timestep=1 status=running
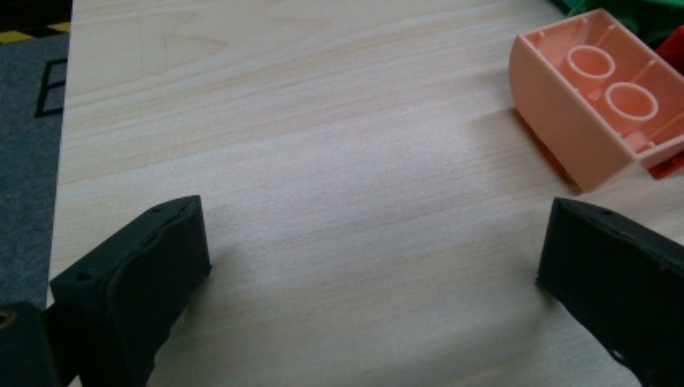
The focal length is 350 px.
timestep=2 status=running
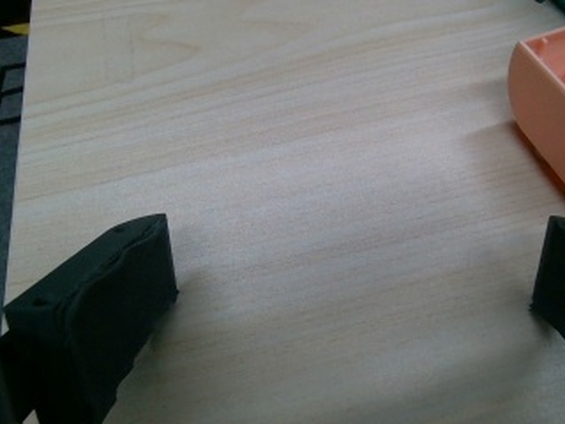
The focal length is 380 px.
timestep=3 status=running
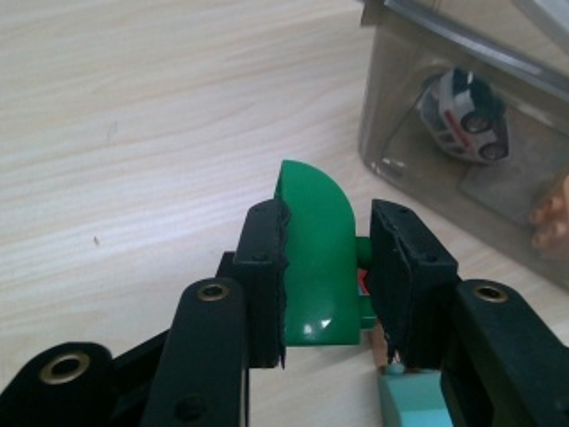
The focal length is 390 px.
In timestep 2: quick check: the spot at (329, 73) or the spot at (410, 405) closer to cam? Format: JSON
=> {"answer": "spot at (410, 405)"}
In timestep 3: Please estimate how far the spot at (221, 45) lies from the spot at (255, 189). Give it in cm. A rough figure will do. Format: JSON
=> {"answer_cm": 13}
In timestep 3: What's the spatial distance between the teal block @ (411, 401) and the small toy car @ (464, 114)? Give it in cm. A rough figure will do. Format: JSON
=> {"answer_cm": 16}
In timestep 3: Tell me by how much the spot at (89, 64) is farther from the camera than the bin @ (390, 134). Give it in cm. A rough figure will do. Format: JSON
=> {"answer_cm": 8}
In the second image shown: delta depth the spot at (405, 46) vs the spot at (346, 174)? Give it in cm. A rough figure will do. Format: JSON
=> {"answer_cm": 2}
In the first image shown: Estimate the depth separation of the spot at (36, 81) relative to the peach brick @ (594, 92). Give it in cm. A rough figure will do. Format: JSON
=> {"answer_cm": 84}
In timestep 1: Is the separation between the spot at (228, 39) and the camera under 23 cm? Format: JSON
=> {"answer": true}
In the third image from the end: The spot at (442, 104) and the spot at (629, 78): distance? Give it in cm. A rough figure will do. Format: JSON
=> {"answer_cm": 5}
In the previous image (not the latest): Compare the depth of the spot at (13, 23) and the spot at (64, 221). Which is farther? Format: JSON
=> {"answer": "spot at (13, 23)"}
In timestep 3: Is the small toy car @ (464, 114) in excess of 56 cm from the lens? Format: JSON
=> {"answer": false}
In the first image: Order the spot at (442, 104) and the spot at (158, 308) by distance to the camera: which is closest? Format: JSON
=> {"answer": "spot at (158, 308)"}
